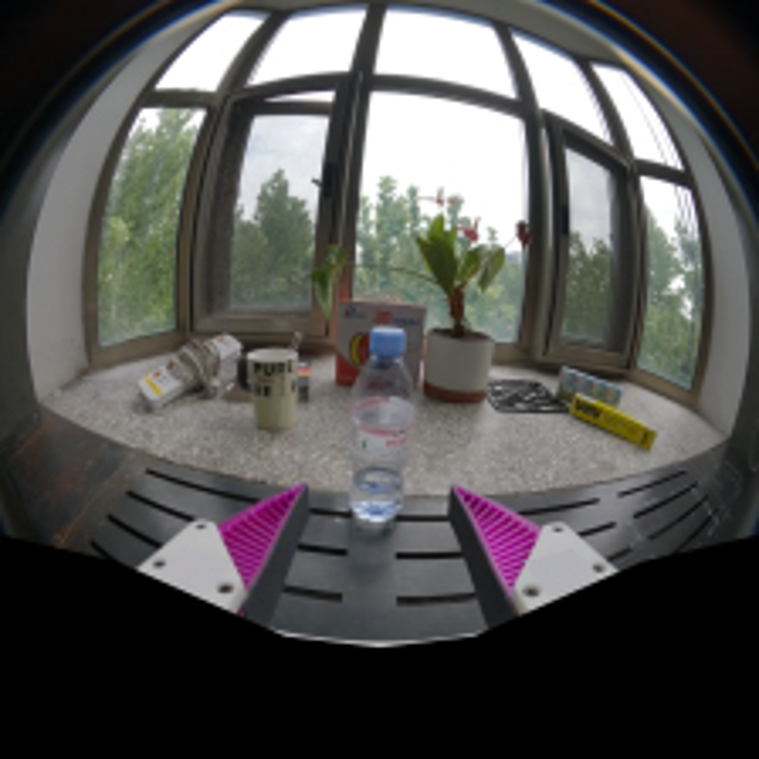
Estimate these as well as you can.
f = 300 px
What's the bottle at (384, 391)'s width?
=> Just about 5.4 centimetres.
Can you see whether the bottle at (384, 391) or the cup at (272, 374) is farther from the camera?
=> the cup
